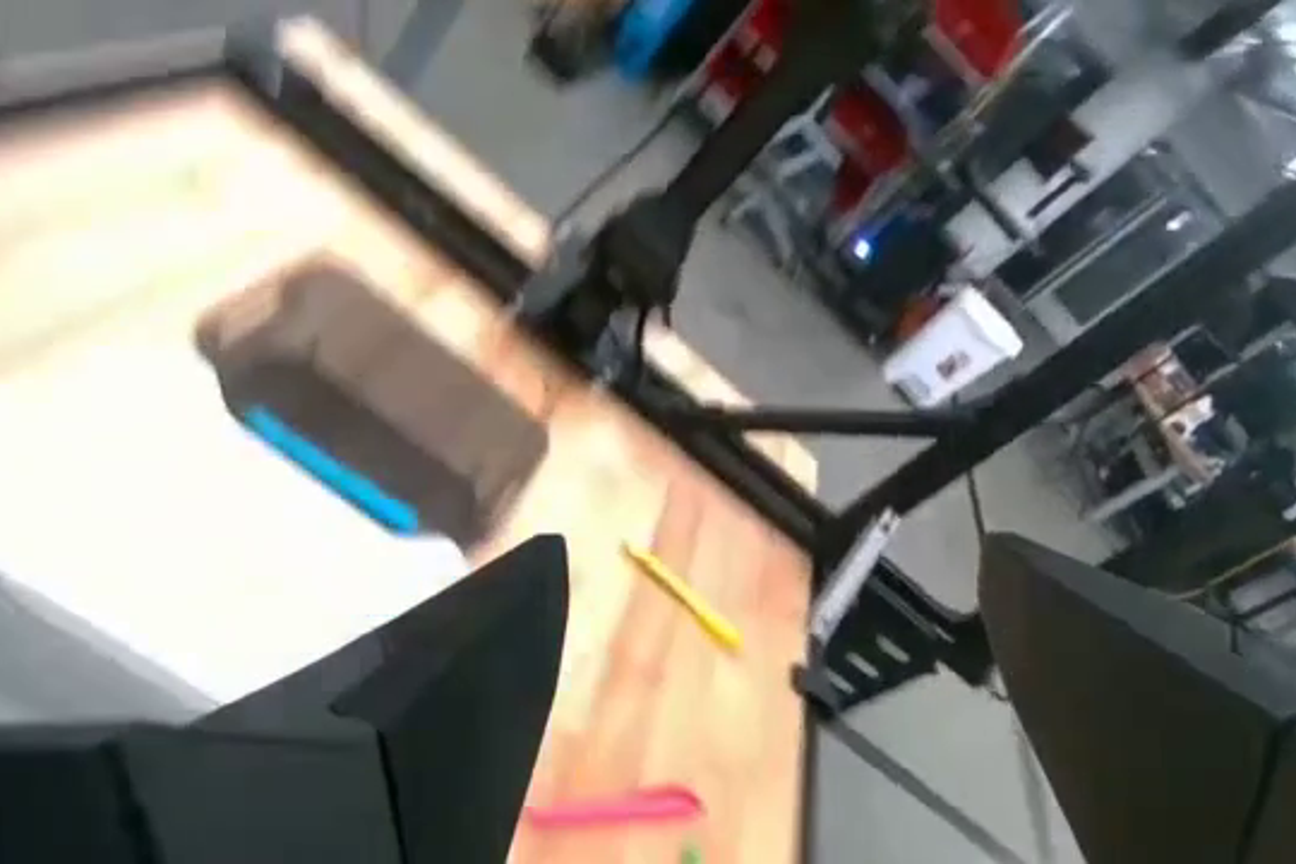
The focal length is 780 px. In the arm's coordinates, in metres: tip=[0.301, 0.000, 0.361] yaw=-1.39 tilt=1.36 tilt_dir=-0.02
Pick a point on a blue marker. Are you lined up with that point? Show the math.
Blue marker: pixel (334, 476)
Where the gripper would land, going straight down: below the image
Gap right in the image ~ -0.033 m
Gap up in the image ~ 0.290 m
Image right, in the arm's axes = (cos(yaw), sin(yaw)) = (cos(-1.39), sin(-1.39)) = (0.180, -0.984)
Image up, in the arm's axes = (-sin(yaw), cos(yaw)) = (0.984, 0.180)
Move = gap right * image right + gap up * image up = -0.033 * (0.180, -0.984) + 0.290 * (0.984, 0.180) = (0.279, 0.085) m
New position = tip + move = (0.301, 0.000) + (0.279, 0.085) = (0.580, 0.085) m
Length of the move = sqrt(0.279**2 + 0.085**2) = 0.292 m
Lined up (within 0.02 m)? 0.292 >= 0.02, so no
